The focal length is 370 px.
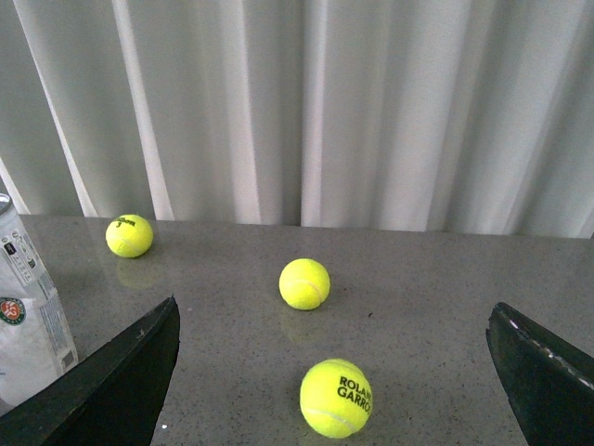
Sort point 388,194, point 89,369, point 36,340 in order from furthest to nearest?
point 388,194, point 36,340, point 89,369

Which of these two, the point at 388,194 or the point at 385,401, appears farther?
the point at 388,194

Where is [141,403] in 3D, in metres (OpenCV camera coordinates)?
(-0.034, 0.039, 0.081)

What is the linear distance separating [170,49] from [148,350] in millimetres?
598

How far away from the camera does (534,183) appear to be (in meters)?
0.66

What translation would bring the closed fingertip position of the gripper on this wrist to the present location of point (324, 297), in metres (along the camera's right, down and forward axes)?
(0.028, 0.071, 0.390)

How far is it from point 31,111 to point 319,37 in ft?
1.69

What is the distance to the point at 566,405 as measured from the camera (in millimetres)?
74

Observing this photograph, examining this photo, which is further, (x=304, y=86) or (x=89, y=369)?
(x=304, y=86)

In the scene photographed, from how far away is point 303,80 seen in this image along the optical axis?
0.58 m

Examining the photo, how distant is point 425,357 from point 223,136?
0.47 m

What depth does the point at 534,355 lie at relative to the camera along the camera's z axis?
3.21 inches

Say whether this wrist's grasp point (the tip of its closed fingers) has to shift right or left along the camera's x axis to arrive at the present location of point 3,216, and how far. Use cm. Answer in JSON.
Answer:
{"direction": "left", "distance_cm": 23.5}

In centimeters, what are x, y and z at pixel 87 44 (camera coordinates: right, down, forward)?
(-33.3, -29.1, 58.1)

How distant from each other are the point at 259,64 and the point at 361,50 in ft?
0.51

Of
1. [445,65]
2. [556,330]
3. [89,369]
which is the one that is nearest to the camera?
[89,369]

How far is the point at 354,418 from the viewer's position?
316 millimetres

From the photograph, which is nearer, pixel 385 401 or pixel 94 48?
pixel 385 401

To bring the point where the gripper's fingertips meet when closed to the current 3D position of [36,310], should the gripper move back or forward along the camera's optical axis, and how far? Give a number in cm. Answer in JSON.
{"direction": "forward", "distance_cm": 21.7}

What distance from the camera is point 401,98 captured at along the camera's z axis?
1.920ft

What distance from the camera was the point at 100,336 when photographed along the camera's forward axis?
1.502 ft

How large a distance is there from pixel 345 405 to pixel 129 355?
0.28m

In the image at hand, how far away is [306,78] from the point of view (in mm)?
572

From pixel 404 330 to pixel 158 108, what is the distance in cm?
50.6

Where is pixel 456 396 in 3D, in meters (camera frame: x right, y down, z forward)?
(0.169, 0.180, 0.390)

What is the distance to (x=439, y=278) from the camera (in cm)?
56.8

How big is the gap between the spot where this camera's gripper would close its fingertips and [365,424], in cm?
28.1
